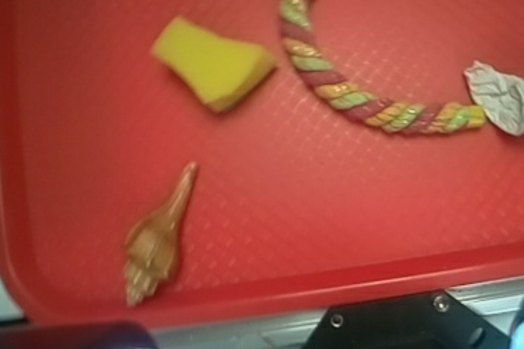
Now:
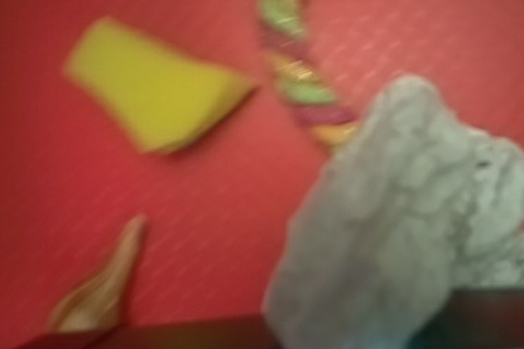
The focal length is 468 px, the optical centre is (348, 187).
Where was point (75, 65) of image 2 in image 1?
[158, 47]
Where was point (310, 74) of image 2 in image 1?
[315, 52]
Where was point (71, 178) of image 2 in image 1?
[143, 136]
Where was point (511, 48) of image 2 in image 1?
[451, 33]
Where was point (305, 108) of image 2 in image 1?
[313, 73]
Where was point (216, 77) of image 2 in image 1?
[254, 50]
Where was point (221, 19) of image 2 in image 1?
[252, 22]
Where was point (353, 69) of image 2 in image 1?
[344, 51]
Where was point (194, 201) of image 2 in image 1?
[234, 147]
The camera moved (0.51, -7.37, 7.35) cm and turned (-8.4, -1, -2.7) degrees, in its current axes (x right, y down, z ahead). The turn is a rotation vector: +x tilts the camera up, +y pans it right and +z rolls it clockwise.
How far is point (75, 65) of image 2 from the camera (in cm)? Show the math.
Same point in image 1: (158, 47)
Lens distortion: too large to triangulate
Estimated depth ≈ 16.6 cm
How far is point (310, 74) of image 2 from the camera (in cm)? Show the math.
Same point in image 1: (315, 52)
Lens distortion: small
Without the rotation = (315, 52) rotated by (8.4, 1, 2.7) degrees = (330, -27)
Shift in y = -27 - 74 = -101 px
Pixels from centre = -27 - 187 = -214 px
Depth = (focal length · move down - pixels from centre · move ahead) / shift = (468 · (-7.37) - (-214) · 7.35) / (-101) = (-3449.16 - (-1572.9)) / (-101) = -1876.26 / (-101) = 18.6 cm
